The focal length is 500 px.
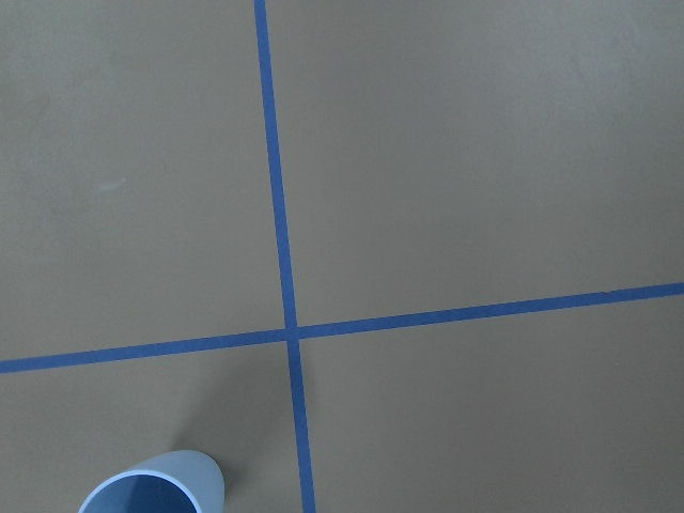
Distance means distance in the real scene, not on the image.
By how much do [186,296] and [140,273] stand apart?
0.044m

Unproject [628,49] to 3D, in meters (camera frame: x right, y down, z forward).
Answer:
(0.260, -0.191, 0.449)

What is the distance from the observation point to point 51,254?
41.6cm

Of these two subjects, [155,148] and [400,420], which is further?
[155,148]

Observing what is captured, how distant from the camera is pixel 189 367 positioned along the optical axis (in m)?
0.406

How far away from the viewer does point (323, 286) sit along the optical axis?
41.6cm

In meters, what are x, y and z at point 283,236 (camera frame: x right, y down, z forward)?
(-0.050, -0.019, 0.421)

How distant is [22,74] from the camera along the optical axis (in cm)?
43.7

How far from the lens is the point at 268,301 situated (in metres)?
0.414

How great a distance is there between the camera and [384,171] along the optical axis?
0.430 meters

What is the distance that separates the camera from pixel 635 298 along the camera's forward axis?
1.374ft

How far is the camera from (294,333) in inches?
16.16

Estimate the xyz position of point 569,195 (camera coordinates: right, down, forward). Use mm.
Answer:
(196, -56, 430)

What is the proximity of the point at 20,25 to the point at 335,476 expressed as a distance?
0.479m

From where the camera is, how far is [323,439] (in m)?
0.400

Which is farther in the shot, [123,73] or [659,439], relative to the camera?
[123,73]

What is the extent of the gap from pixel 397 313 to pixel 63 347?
10.83 inches

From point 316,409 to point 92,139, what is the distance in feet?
0.985

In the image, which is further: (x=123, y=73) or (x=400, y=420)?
(x=123, y=73)

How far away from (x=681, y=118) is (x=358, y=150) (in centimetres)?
29.0

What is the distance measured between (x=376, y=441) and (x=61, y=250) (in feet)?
1.003
